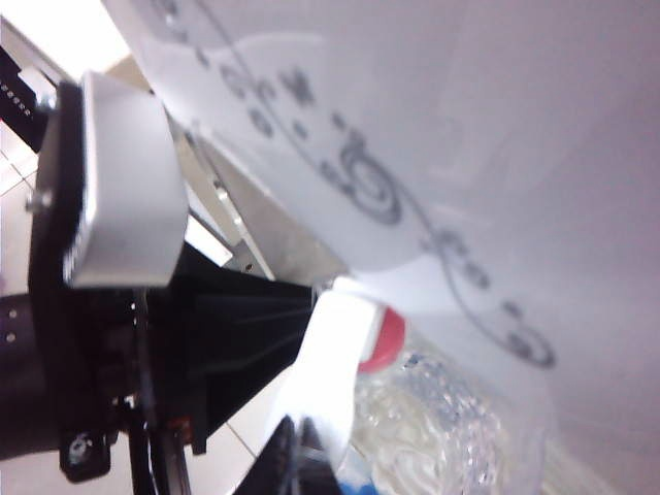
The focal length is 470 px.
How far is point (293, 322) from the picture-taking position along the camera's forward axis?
186 millimetres

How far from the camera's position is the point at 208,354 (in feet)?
0.51

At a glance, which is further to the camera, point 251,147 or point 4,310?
point 4,310

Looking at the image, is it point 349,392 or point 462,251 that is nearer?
point 462,251

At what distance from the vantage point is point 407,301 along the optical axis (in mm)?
86

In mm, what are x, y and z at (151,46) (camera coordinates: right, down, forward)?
(-40, -43, 102)

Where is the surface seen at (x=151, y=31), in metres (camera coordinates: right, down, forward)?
(-0.037, -0.043, 0.094)

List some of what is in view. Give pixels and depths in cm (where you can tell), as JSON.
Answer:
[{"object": "dimpled mug", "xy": [443, 423]}, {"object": "pink-red collar", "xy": [384, 340], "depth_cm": 12.2}, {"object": "white vertical switch", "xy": [335, 361], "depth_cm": 10.4}]

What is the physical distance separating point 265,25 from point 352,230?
0.122 feet

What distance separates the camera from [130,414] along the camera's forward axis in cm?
14.6

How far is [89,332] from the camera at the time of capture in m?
0.15

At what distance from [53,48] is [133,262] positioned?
0.698 feet

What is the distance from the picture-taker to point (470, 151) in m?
0.04

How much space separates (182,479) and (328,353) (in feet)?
0.27

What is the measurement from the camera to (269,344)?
17.4 centimetres

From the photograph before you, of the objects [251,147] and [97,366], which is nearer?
[251,147]

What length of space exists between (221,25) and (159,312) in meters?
0.12

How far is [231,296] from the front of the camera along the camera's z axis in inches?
7.24
